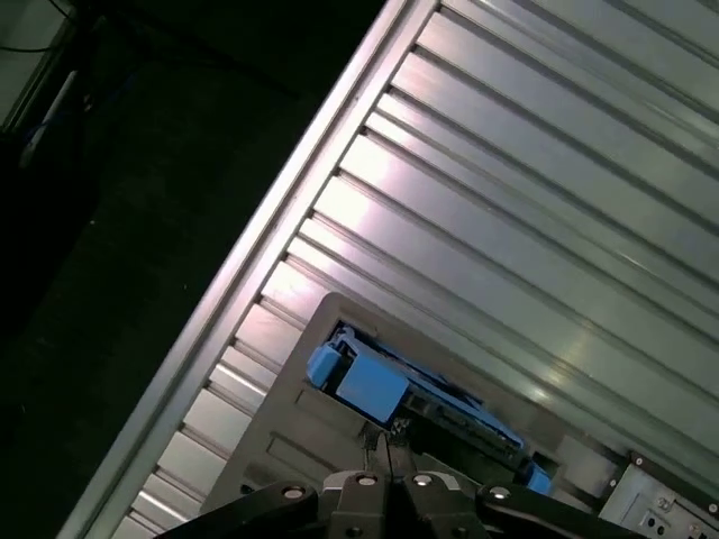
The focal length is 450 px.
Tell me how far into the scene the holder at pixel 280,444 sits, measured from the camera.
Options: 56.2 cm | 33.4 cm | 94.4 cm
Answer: 33.4 cm
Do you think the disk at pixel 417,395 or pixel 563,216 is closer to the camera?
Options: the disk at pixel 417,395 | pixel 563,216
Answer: the disk at pixel 417,395
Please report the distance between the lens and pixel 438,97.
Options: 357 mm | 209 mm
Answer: 357 mm
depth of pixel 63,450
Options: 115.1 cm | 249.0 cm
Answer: 115.1 cm
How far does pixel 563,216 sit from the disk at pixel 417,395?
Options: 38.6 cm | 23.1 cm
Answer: 23.1 cm
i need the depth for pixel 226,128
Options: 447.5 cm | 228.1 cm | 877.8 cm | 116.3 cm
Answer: 116.3 cm
